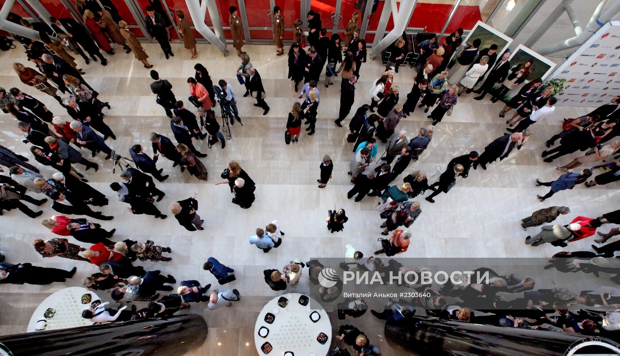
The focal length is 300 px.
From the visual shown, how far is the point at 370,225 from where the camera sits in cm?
722

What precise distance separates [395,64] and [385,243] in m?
5.98

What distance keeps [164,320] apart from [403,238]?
4.33m

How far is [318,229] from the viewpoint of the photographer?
710 centimetres

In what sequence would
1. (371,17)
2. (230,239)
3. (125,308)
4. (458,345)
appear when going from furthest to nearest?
(371,17)
(230,239)
(125,308)
(458,345)

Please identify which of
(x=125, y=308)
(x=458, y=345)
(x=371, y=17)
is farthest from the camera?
(x=371, y=17)

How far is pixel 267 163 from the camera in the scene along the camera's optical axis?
7898mm

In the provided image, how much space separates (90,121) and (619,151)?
1299 centimetres

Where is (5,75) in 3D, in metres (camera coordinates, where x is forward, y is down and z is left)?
(8.94, -3.02, 8.94)

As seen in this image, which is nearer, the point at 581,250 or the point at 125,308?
the point at 125,308

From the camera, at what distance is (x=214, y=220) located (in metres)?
7.10

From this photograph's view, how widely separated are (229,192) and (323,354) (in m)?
4.13

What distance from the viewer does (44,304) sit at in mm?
5480

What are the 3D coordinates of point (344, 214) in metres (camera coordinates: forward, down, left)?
(6.09, 0.72, -0.69)

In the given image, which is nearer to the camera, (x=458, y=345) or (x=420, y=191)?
(x=458, y=345)

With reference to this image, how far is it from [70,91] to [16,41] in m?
4.29

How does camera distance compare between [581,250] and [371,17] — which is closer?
[581,250]

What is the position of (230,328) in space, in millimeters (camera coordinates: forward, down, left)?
(6082, 3009, 1600)

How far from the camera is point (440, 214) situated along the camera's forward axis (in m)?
7.45

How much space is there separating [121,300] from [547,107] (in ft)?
33.9

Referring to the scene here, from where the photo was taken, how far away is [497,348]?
10.0 ft

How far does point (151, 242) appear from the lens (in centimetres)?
592

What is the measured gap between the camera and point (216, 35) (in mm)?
9406
